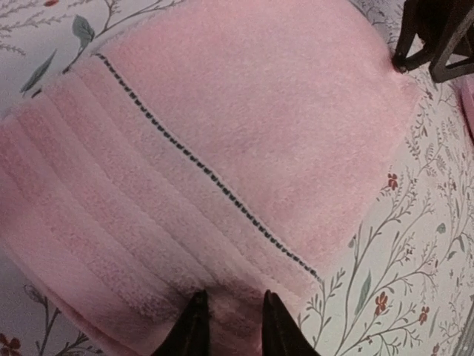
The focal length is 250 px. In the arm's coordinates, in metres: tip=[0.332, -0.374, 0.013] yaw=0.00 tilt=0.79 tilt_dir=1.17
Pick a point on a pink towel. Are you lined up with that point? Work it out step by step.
Pink towel: at (211, 153)
Spot straight below the gripper: (230, 299)
Offset right in the image ≈ -0.011 m
Offset up in the image ≈ 0.062 m
Image right, in the arm's axes = (cos(yaw), sin(yaw)) = (cos(0.00), sin(0.00)) = (1.000, 0.000)
Image up, in the arm's axes = (-sin(yaw), cos(yaw)) = (0.000, 1.000)
Move = offset right × image right + offset up × image up = -0.011 × (1.000, 0.000) + 0.062 × (0.000, 1.000) = (-0.011, 0.062) m
Goal = tip + move = (0.332, -0.374) + (-0.011, 0.062) = (0.321, -0.312) m
Distance to move = √((-0.011)² + 0.062²) = 0.063 m
Lined up (within 0.02 m)? 0.063 ≥ 0.02, so no
